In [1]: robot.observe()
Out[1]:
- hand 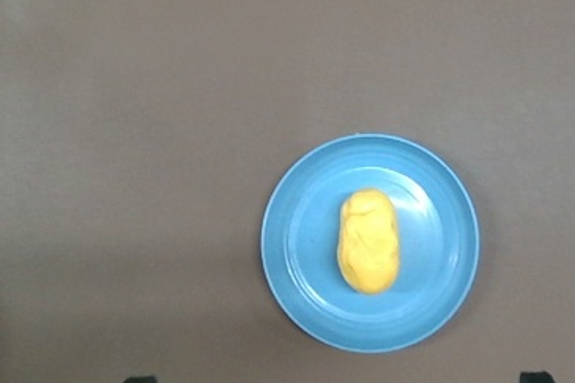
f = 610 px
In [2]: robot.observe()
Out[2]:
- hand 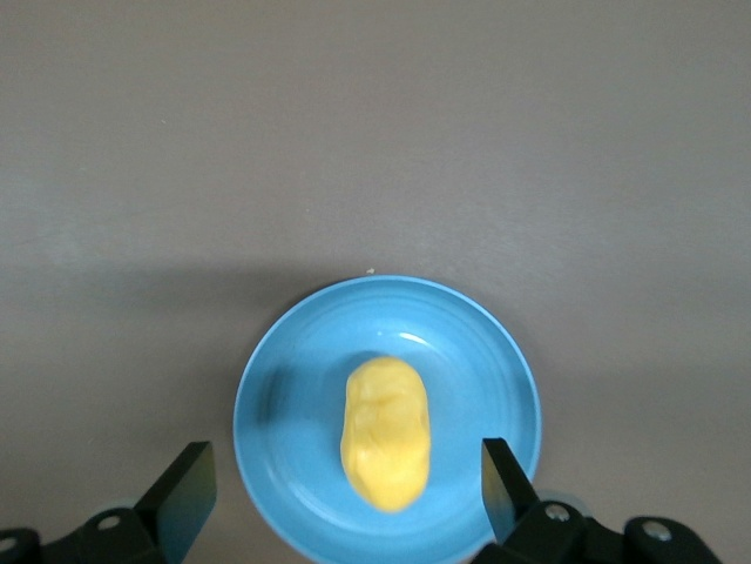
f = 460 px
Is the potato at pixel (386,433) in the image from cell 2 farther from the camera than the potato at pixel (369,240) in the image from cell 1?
no
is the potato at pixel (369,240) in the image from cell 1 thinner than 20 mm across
no
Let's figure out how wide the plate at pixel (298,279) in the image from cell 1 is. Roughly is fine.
199 mm
